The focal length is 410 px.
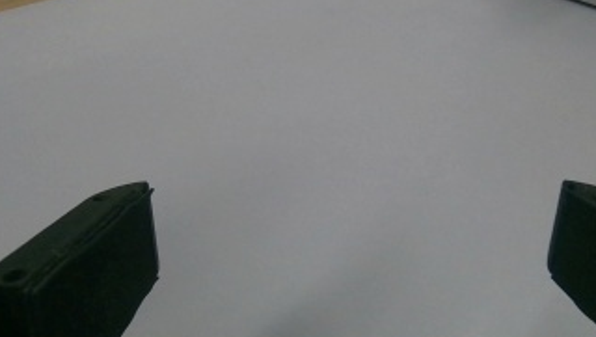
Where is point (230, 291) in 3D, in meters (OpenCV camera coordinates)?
(-0.026, 0.047, 0.156)

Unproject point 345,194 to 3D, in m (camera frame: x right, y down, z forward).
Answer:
(0.023, 0.012, 0.191)

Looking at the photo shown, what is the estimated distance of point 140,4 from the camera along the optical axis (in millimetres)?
325

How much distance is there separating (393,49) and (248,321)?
213 millimetres

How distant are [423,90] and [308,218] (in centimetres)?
12.4

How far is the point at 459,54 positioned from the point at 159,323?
0.823 feet

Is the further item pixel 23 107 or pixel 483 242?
pixel 23 107

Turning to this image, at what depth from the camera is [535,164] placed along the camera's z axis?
20.6 cm

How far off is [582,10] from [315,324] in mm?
356

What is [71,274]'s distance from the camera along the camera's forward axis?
0.063 meters

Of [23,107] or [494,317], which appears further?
[23,107]

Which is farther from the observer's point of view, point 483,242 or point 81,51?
point 81,51

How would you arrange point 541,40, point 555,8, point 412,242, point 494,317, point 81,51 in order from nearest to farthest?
point 494,317 → point 412,242 → point 81,51 → point 541,40 → point 555,8

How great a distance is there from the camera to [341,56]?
277 millimetres

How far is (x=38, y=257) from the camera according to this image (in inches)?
2.44

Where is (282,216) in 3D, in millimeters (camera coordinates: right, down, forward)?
(-7, 22, 182)

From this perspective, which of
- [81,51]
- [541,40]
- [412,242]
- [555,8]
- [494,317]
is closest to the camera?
[494,317]

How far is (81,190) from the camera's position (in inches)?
7.50

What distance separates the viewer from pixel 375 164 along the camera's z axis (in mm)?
205

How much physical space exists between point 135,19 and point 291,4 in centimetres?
12.1

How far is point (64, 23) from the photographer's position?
0.302 meters

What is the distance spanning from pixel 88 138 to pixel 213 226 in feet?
0.303

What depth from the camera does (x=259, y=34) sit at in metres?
0.295
